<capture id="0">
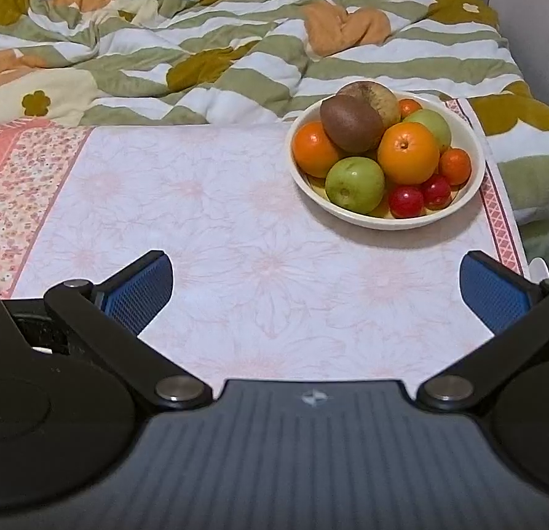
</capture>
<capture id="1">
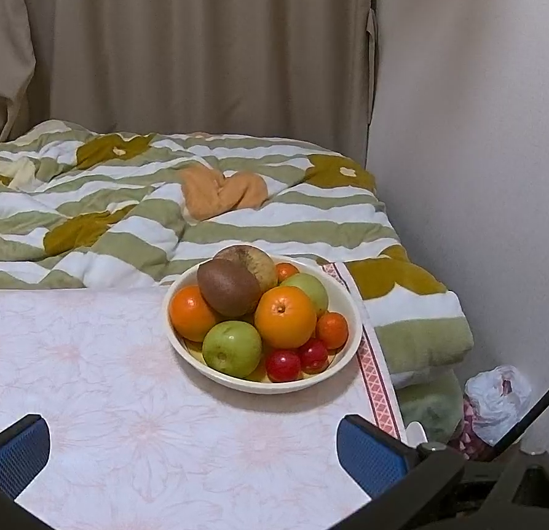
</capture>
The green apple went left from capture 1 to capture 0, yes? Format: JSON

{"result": "no"}

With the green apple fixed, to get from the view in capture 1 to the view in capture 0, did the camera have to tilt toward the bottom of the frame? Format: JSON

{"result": "yes"}

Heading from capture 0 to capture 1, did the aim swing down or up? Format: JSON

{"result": "up"}

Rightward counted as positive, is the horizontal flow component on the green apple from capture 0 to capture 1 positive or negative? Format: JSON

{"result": "negative"}

